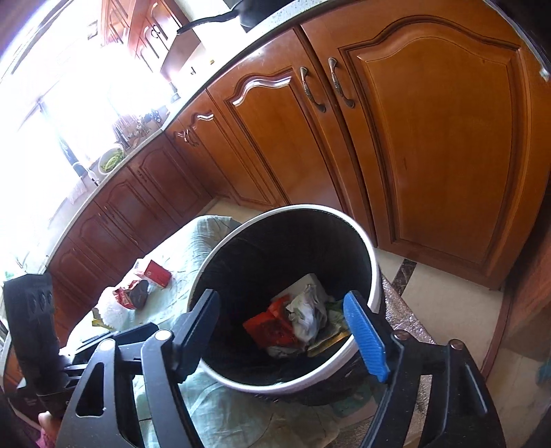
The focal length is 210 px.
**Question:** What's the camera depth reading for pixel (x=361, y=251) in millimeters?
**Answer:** 194 millimetres

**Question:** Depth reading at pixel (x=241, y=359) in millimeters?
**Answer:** 207 millimetres

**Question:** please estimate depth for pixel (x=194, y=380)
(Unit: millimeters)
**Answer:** 172 millimetres

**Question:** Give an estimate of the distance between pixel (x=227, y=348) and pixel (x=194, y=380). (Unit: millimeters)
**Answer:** 55 millimetres

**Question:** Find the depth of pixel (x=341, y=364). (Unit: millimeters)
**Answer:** 122 millimetres

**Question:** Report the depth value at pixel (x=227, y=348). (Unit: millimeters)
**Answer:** 209 millimetres

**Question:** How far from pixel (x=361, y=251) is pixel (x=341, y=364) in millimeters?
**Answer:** 109 millimetres

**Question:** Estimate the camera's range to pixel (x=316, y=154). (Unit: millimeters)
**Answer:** 538 millimetres

